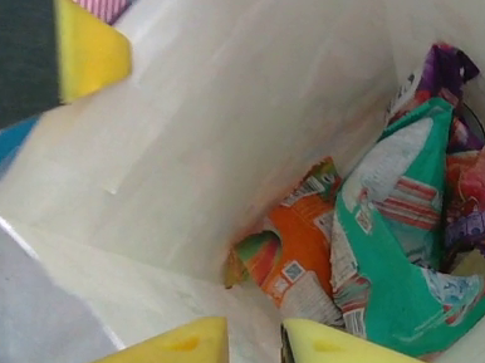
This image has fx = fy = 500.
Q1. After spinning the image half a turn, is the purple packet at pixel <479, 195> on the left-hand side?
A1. yes

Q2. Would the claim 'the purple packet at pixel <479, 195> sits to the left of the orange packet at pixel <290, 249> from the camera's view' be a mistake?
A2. yes

